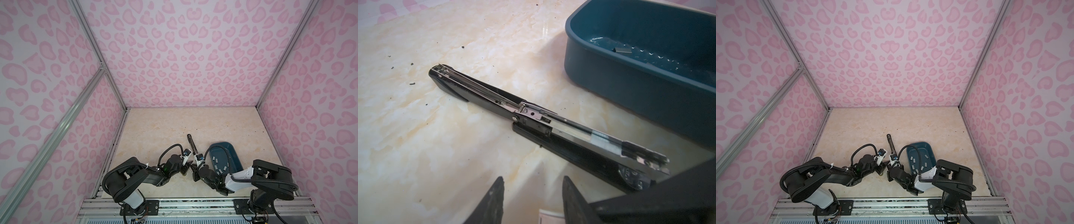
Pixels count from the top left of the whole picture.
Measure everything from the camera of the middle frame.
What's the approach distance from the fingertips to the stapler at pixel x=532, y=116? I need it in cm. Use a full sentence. The along-axis distance from the fingertips to the stapler at pixel x=532, y=116 works out to 5.6 cm.
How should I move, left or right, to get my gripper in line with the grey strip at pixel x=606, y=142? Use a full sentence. In the photo, the grey strip at pixel x=606, y=142 is found to the right of the gripper.
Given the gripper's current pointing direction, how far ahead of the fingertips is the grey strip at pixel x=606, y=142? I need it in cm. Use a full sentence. The gripper's remaining advance to be level with the grey strip at pixel x=606, y=142 is 2.7 cm.
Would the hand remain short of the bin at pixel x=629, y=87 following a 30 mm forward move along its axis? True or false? true
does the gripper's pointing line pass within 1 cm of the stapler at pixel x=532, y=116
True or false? false
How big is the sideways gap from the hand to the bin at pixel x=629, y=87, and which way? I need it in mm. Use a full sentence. Centering the tool tip on the bin at pixel x=629, y=87 calls for a sideways translation of 111 mm right.
